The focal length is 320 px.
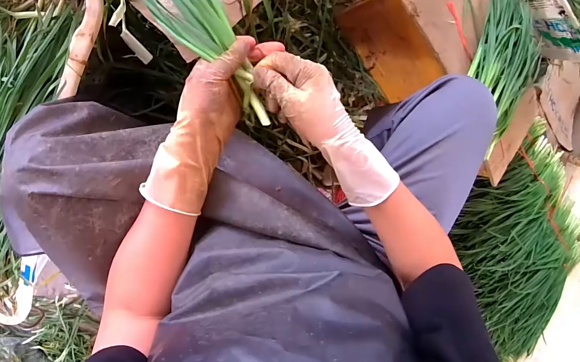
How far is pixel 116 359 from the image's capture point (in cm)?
22.7

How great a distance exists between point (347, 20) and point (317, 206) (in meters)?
0.521

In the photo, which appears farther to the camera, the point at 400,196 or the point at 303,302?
the point at 400,196

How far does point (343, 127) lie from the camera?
32.1cm

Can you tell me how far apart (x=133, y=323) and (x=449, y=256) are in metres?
0.373

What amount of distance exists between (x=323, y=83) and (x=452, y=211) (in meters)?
0.292

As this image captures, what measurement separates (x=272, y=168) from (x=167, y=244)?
20.2cm

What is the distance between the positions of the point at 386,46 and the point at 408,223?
1.676 ft

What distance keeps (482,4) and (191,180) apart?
2.284ft

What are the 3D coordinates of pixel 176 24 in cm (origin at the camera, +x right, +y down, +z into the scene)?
(-12.4, -18.2, 32.3)

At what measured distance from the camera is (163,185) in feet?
1.029

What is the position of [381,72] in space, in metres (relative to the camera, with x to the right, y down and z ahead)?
(0.246, -0.277, 0.784)

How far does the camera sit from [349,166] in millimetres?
330

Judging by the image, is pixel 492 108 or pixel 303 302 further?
pixel 492 108

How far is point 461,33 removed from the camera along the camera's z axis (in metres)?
0.530

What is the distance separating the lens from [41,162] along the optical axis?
253 millimetres

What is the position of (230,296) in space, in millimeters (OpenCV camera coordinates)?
(-55, 113, 297)

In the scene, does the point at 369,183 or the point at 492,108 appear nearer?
the point at 369,183

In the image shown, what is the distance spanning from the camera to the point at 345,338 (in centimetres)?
22.6

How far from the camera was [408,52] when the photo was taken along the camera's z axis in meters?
0.648

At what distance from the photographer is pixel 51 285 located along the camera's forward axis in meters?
0.759
